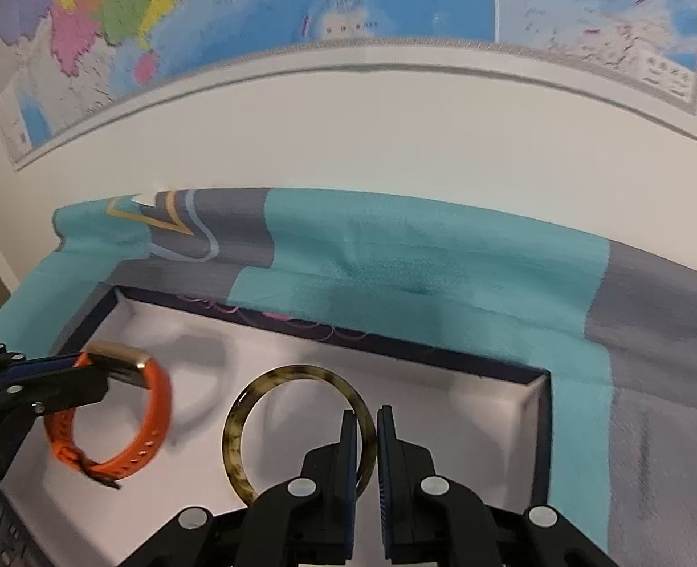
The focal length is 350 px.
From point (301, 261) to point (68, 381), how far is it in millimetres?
197

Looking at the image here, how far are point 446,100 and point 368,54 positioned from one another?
56 mm

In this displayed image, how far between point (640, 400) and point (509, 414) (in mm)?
87

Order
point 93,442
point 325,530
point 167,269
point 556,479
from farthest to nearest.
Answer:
1. point 167,269
2. point 93,442
3. point 556,479
4. point 325,530

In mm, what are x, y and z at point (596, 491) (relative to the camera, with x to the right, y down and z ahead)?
(119, 95, 113)

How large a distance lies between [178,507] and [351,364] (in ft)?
0.394

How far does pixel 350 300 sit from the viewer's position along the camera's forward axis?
0.233m

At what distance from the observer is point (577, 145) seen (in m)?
0.170

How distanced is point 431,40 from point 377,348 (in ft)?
0.593

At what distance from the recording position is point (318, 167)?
253 mm

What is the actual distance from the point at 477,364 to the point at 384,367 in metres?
0.047

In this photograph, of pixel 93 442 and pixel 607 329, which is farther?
pixel 607 329

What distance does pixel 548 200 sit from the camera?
0.200 metres

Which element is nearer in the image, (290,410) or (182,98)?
(290,410)

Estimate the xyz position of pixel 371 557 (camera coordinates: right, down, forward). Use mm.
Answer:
(8, 112, 112)

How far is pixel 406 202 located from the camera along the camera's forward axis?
0.236 meters

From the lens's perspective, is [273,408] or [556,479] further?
[273,408]

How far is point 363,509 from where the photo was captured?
0.423 ft

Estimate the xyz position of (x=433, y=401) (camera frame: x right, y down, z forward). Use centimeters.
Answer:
(4.3, 5.8, 16.4)

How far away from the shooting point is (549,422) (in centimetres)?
11.9

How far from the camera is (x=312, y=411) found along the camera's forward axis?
168 mm

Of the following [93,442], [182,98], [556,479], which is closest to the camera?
[556,479]

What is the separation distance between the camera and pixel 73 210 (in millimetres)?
380
